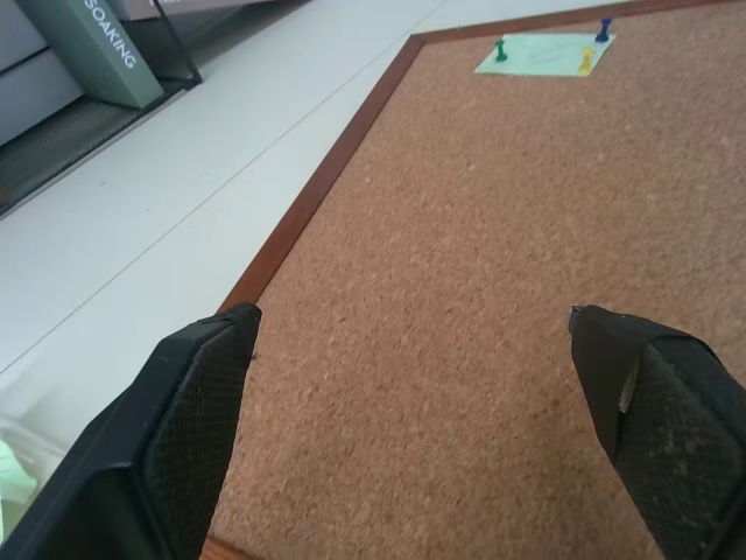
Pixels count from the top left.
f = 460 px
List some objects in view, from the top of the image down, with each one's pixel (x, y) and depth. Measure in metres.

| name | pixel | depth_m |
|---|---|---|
| green box | [86, 36] | 0.434 |
| light green paper | [528, 54] | 0.297 |
| yellow push pin | [585, 68] | 0.265 |
| black mesh tray | [58, 142] | 0.462 |
| brown cork board | [413, 390] | 0.159 |
| clear plastic bag | [37, 455] | 0.195 |

